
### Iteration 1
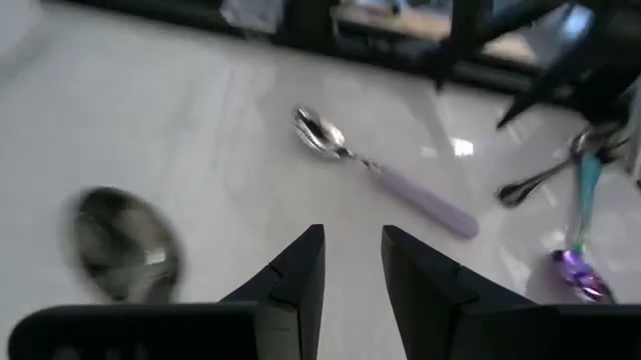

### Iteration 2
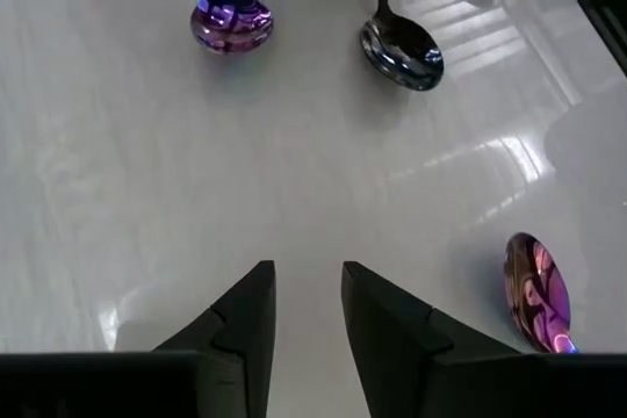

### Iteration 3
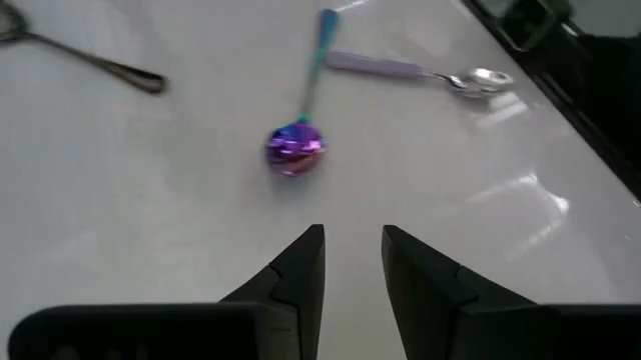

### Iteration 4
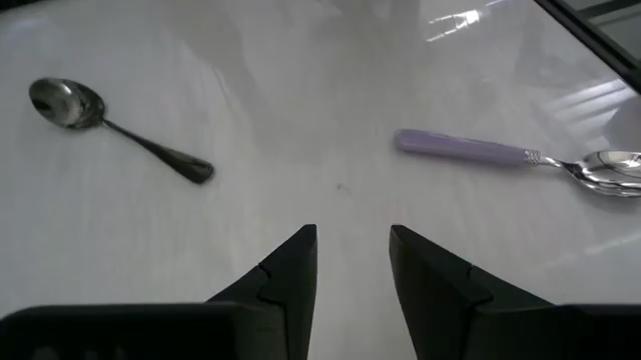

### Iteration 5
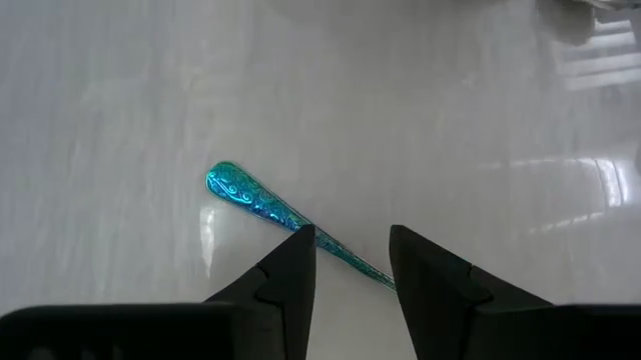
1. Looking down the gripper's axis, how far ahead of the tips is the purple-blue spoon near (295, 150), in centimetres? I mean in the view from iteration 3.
12.3 cm.
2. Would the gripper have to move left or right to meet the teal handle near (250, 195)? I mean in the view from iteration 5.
Left.
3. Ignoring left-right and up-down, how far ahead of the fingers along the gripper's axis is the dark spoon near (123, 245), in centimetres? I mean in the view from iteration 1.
4.0 cm.
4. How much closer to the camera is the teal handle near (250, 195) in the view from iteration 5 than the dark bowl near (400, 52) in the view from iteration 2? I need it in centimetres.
3.1 cm.
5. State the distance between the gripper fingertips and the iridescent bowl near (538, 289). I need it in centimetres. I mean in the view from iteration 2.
14.2 cm.
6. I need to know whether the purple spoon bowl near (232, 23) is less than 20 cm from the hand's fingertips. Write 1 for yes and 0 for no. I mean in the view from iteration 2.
1
